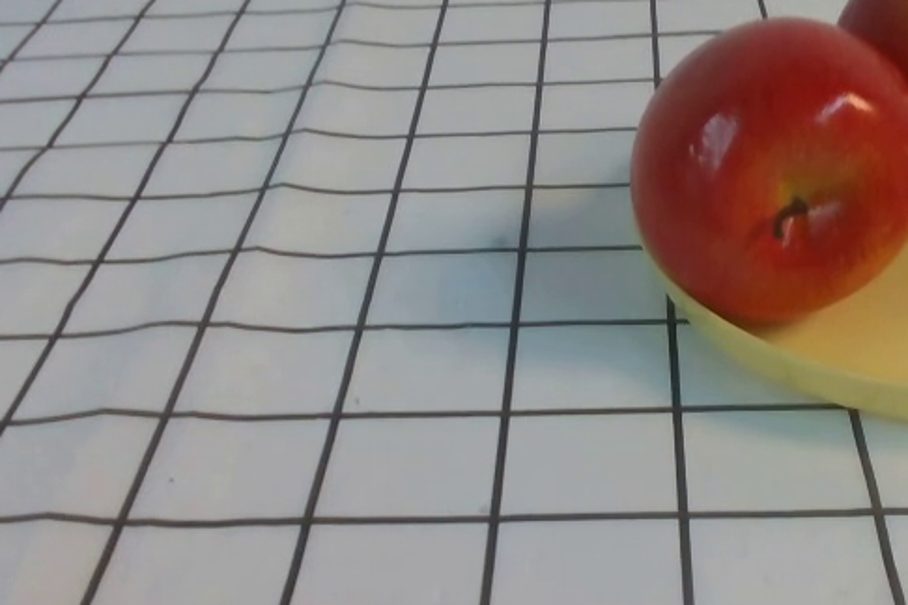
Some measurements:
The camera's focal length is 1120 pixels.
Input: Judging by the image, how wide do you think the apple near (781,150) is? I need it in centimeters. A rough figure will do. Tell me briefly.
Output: The true width of the apple near (781,150) is 8 cm.
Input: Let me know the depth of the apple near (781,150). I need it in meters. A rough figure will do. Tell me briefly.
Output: From where the picture was taken, the apple near (781,150) is about 0.29 m away.
